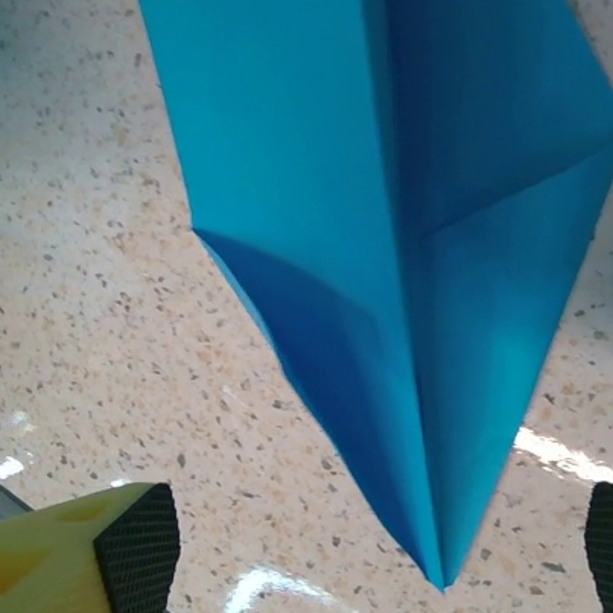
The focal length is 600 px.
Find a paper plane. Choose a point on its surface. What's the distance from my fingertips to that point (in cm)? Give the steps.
Where the fingertips would meet: at (382, 511), depth ≈ 9.3 cm
Paper plane: at (403, 224), depth ≈ 14.3 cm
Forward = object depth − fingertip depth = 14.3 − 9.3 = 5.0 cm
Right of the fingertips ≈ 0.6 cm
Down from the fingertips ≈ -5.0 cm
Total distance = √(forward² + right² + down²) = √(5.0² + 0.6² + (-5.0)²) = 7.1 cm
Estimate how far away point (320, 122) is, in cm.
14.8
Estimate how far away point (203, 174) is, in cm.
17.8
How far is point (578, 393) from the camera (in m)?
0.143
